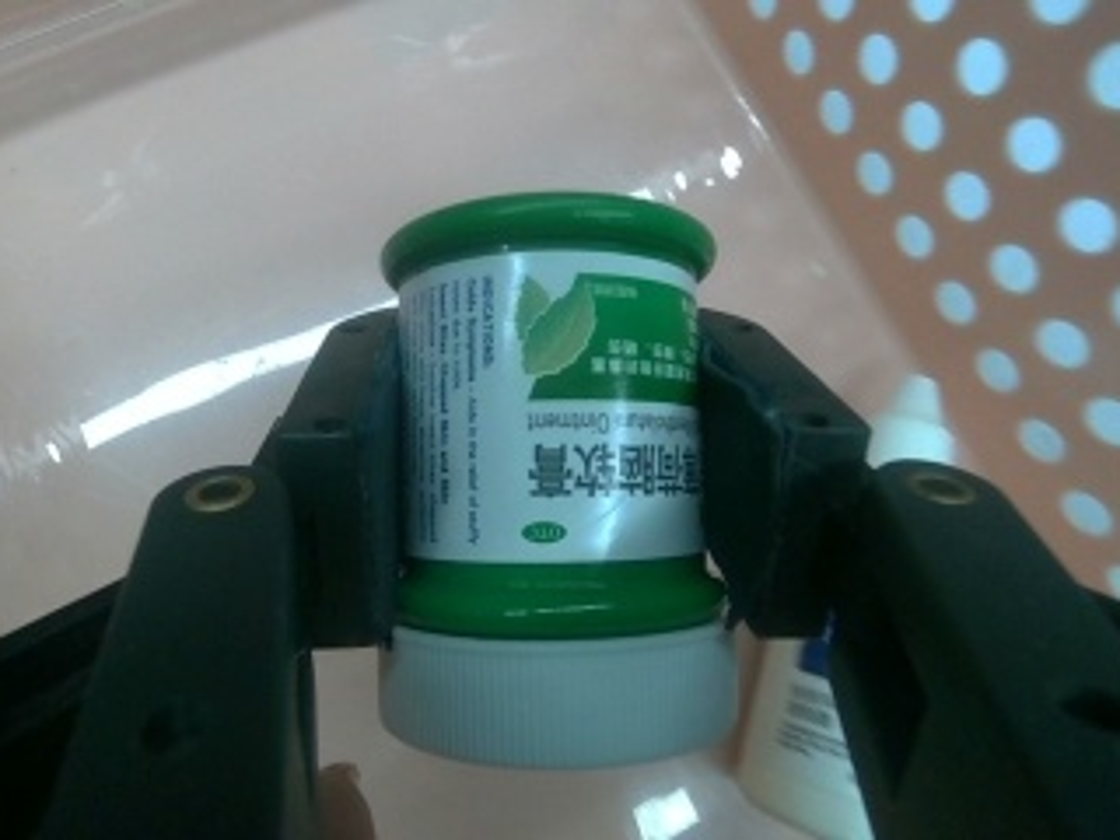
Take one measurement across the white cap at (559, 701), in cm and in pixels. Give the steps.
True span ≈ 1.3 cm
Opposite edges: (559, 643), (560, 769)
Span in pixels = sqrt((560 - 559)^2 + (769 - 643)^2) = 126 px
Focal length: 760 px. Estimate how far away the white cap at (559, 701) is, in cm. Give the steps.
Depth = focal length * true span / span in pixels = 760 * 1.3 / 126 = 7.8 cm
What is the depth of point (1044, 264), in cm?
12.5
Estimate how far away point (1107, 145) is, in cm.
10.9
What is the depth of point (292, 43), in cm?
17.6
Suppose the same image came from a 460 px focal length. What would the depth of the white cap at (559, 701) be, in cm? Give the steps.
Depth = focal length * true span / span in pixels = 460 * 1.3 / 126 = 4.7 cm
